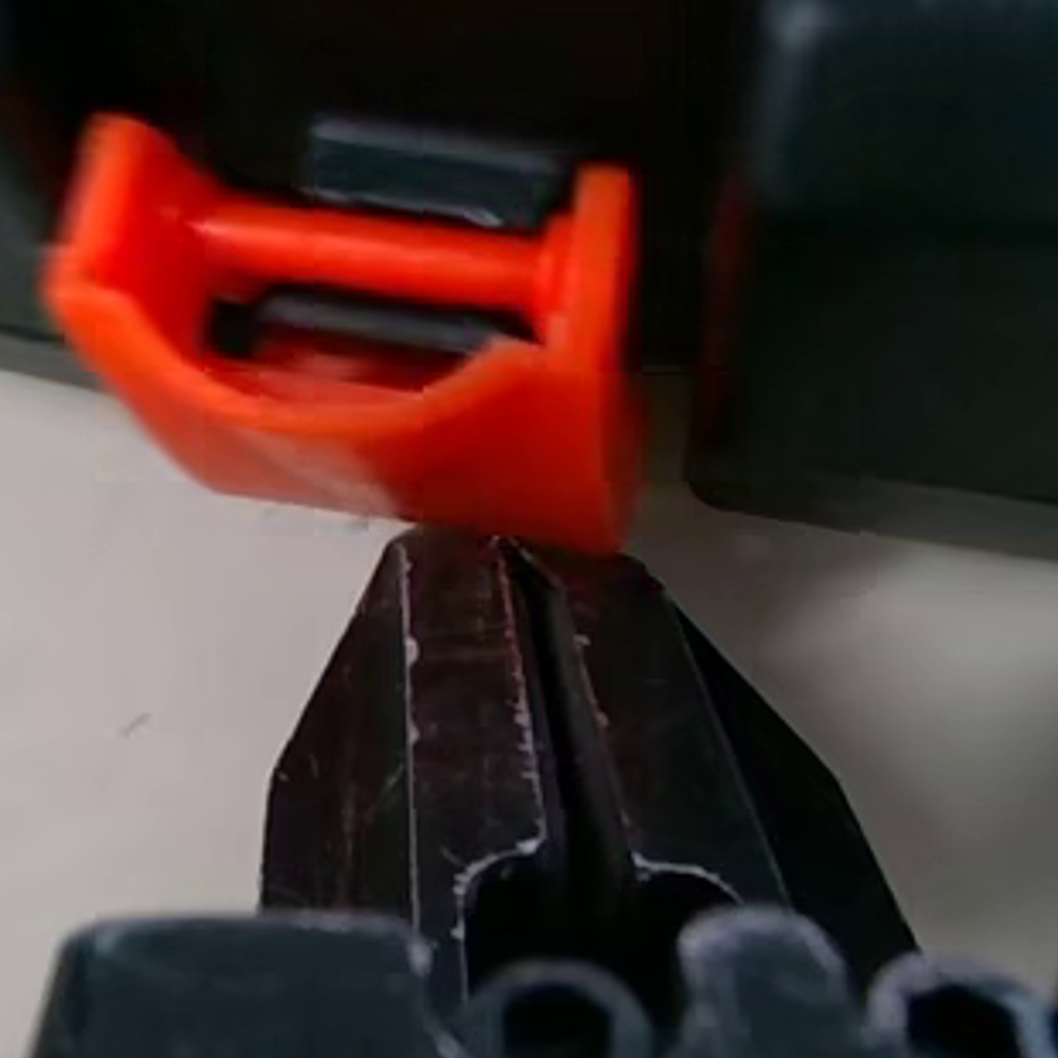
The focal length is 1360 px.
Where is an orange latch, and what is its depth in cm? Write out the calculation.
Position in the image: (254, 322)
Edge pixels: (49, 301), (623, 361)
Size in pixels = sqrt((623 - 49)^2 + (361 - 301)^2) = 577 px
Actual size: about 3.0 cm
Distance from the camera = focal length * actual size / size in pixels = 1360 * 3.0 / 577 = 7.1 cm
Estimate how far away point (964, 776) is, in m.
0.095
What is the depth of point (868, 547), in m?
0.099
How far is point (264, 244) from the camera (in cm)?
7.4
